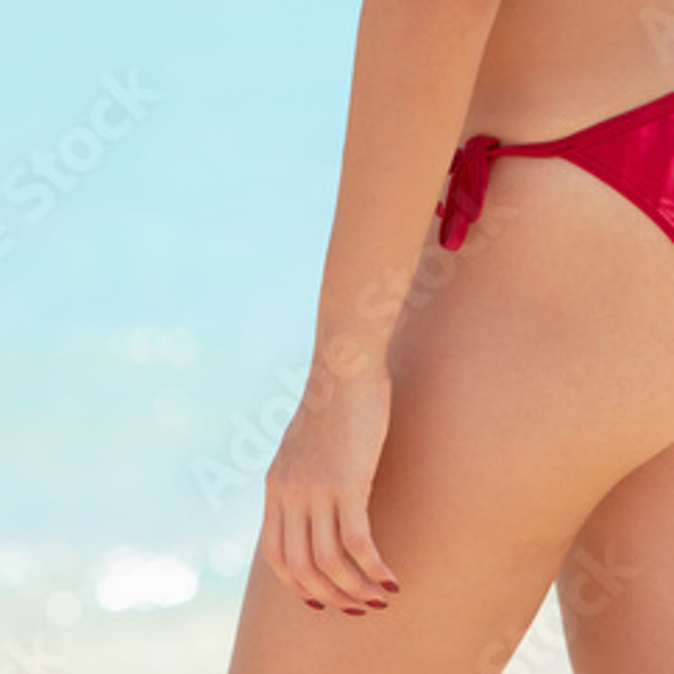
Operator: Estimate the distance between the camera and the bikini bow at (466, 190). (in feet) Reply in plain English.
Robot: Roughly 5.0 ft.
